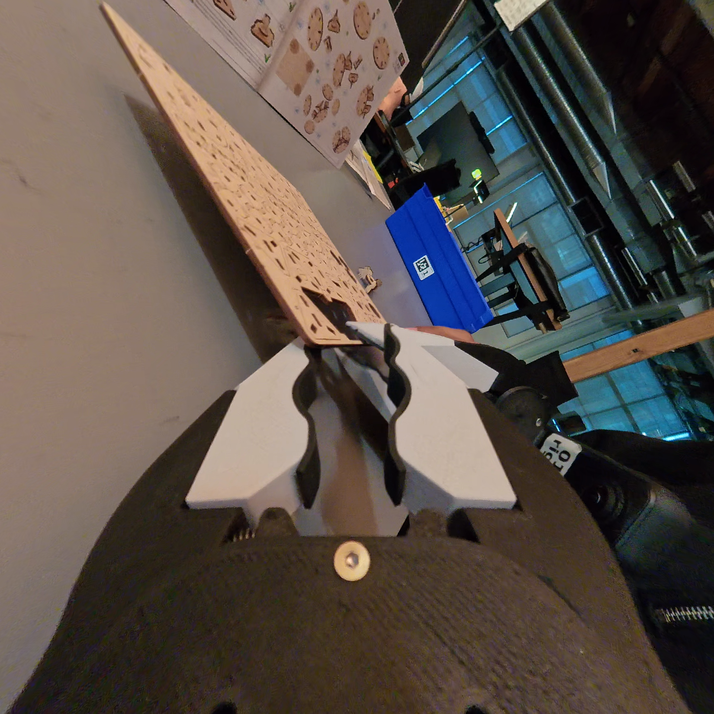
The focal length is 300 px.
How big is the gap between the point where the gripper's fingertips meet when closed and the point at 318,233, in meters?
0.113

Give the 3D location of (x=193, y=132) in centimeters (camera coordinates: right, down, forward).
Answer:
(-7.8, -10.7, 14.3)

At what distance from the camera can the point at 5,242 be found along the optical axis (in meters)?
0.093

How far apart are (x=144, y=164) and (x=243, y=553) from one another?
0.617 feet

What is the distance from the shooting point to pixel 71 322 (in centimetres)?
9.8

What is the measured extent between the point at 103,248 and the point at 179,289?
0.096 feet

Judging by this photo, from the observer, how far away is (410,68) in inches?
18.13

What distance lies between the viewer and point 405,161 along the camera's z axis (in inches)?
100.39

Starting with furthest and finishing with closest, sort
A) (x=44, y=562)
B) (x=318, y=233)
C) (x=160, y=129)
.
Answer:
(x=318, y=233), (x=160, y=129), (x=44, y=562)

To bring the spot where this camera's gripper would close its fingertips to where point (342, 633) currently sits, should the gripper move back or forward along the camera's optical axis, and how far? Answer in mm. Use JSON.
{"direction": "back", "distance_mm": 110}

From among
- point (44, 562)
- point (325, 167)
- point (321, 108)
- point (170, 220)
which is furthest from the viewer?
point (325, 167)

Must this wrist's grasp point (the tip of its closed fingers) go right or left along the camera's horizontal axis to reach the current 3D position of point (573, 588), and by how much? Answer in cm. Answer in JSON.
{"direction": "right", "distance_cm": 3.6}

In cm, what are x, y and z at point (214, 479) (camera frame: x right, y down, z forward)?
(-3.2, 2.7, 6.7)

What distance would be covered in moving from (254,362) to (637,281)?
6322mm

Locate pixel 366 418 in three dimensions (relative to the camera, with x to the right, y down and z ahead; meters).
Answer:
(0.008, 0.048, 0.232)

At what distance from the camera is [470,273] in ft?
1.804

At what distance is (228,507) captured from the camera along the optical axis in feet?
0.204

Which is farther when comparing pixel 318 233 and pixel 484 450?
pixel 318 233

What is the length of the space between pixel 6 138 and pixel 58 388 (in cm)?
9.3

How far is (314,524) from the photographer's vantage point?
14.7cm

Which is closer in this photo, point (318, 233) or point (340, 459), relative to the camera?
point (340, 459)

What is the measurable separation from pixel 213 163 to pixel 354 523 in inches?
7.91

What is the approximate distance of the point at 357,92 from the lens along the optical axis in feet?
1.345

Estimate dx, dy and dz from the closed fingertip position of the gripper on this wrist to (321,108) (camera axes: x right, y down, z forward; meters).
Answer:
(-0.046, -0.309, 0.237)

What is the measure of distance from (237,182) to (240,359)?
0.089 metres

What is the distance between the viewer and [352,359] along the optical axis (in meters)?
0.252

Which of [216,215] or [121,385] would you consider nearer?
[121,385]
